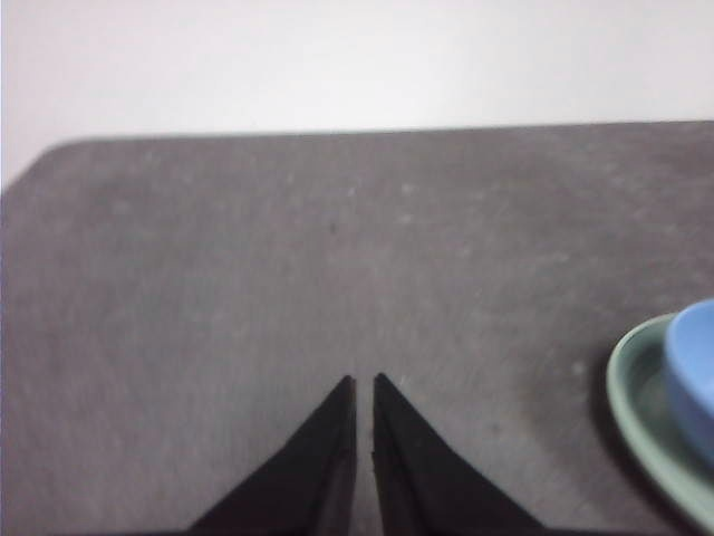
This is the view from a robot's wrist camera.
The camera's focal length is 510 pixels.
> Looking at this photo, what's the depth of the plate at (636, 403) in cm? Leave out the unit.
31.2
> Looking at this photo, what's the depth of the surface at (311, 48) in cm? Leave out the unit.
66.7
> Looking at this photo, what's the depth of the surface at (521, 440) in cm? Leave out the unit.
29.1
> Looking at this photo, what's the depth of the surface at (377, 383) in cm? Leave out the unit.
11.7
> Looking at this photo, what's the depth of the surface at (163, 210) in cm? Leave out the unit.
51.6
> Looking at this photo, what's the depth of the surface at (138, 304) in cm? Leave out the unit.
38.8
> depth of the surface at (669, 276)
Measure in cm. Leave out the unit.
44.1
